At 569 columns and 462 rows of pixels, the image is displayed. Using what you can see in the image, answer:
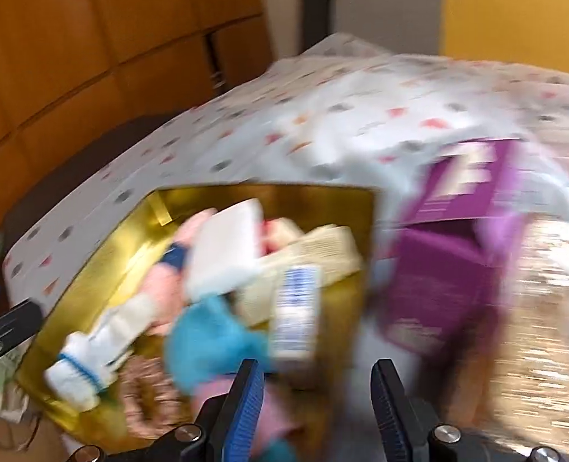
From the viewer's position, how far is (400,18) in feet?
2.75

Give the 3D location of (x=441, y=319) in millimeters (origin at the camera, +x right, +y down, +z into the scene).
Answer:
(97, 53, 191)

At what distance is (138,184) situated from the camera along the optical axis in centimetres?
56.2

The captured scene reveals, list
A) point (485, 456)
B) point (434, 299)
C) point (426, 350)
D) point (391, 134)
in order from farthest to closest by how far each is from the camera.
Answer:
point (391, 134), point (426, 350), point (434, 299), point (485, 456)

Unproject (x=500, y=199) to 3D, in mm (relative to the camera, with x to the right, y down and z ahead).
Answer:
(102, -18, 140)

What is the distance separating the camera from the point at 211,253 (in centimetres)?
25.9

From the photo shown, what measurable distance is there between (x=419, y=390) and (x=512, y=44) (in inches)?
35.50

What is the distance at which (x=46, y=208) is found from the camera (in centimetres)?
64.0

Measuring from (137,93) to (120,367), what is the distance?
109.1 cm

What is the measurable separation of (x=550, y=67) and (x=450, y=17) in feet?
0.99

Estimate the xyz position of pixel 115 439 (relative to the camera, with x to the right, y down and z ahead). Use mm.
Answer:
(-144, 163, 218)

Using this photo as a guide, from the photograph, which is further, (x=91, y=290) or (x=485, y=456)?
(x=91, y=290)

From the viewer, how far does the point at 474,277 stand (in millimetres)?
157

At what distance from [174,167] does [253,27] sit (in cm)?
115.1

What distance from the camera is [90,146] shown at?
2.932 ft

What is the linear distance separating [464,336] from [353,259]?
12.0 cm

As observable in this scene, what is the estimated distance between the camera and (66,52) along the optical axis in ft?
2.69

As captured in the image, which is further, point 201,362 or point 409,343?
point 409,343

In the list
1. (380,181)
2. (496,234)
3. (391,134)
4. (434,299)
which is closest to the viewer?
(496,234)

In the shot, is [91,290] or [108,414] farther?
[91,290]

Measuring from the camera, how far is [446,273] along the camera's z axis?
0.17 metres

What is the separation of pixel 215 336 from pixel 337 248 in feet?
0.42

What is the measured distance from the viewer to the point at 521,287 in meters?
0.15
